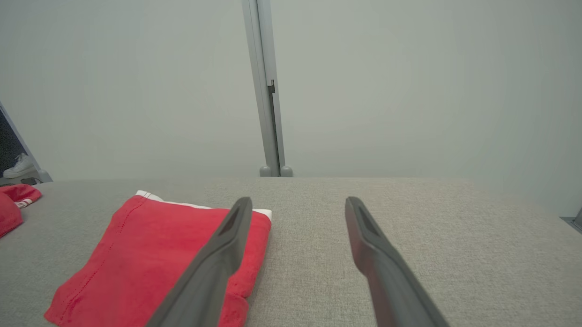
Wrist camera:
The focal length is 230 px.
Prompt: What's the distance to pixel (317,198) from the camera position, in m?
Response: 0.344

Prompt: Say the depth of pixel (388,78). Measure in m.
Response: 0.603

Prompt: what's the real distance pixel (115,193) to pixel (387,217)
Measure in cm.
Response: 45.5

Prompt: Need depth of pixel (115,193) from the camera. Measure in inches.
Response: 16.1

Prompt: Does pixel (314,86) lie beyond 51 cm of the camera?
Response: Yes

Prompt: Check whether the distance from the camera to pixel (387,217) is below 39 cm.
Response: Yes

